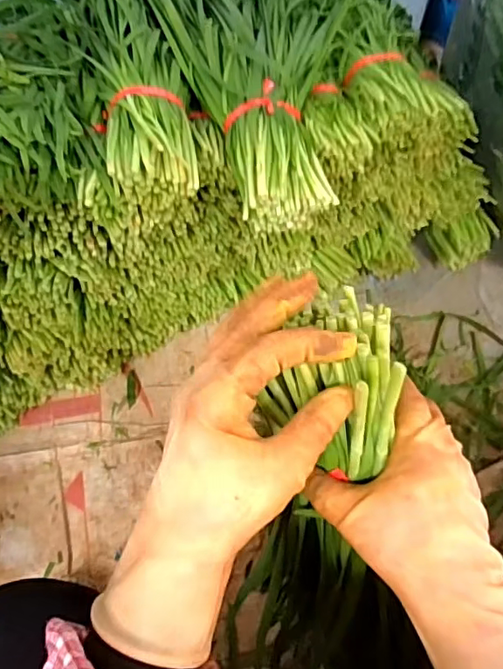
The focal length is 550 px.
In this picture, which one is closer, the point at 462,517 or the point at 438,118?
the point at 462,517

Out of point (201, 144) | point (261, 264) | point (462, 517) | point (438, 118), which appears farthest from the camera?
point (261, 264)

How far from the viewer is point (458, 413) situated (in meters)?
0.814

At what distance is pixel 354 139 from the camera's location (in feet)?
2.185

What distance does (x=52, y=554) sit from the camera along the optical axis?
75.3cm

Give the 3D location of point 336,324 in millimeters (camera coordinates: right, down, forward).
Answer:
(51, -6, 331)

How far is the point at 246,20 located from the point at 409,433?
0.599 metres

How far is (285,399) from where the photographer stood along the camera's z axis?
325 mm

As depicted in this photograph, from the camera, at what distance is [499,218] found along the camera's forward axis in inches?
34.18

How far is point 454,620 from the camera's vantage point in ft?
0.909

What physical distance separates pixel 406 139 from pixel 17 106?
1.604 feet

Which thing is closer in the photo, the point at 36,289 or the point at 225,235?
the point at 36,289

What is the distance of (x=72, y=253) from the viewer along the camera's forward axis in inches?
26.05

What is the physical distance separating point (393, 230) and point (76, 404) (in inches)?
21.99

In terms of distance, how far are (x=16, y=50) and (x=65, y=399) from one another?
1.590 feet

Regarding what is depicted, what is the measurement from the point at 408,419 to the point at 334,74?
567 mm

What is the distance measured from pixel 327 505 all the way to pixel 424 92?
58.4cm

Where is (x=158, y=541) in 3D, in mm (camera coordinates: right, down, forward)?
(-47, 105, 276)

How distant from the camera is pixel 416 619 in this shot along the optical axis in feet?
0.949

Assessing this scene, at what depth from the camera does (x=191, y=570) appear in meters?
0.271

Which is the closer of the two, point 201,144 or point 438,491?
point 438,491

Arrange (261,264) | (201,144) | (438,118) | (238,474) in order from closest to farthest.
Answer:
(238,474), (201,144), (438,118), (261,264)

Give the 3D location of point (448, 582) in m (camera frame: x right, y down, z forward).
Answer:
(0.101, 0.127, 0.285)
